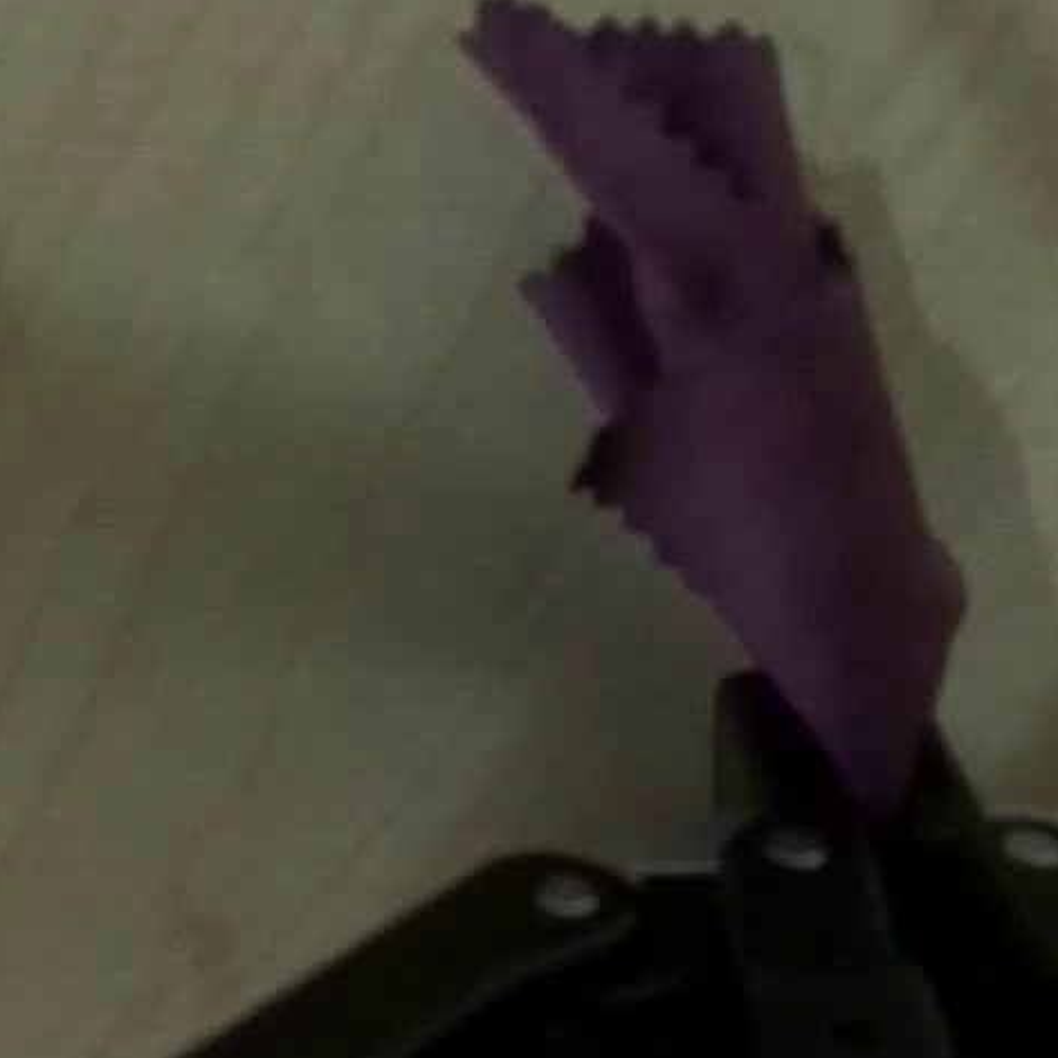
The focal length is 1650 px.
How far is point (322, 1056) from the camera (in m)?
0.102
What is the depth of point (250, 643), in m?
0.164
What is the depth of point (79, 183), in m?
0.144
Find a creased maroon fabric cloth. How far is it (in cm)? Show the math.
Position in the image: (701, 313)
Edge pixels: (594, 27), (861, 802)
Size in pixels = √((861 − 594)² + (802 − 27)²) = 820 px
True size ≈ 7.1 cm
Distance from the camera = focal length × true size ÷ size in pixels = 1650 × 7.1 ÷ 820 = 14.3 cm
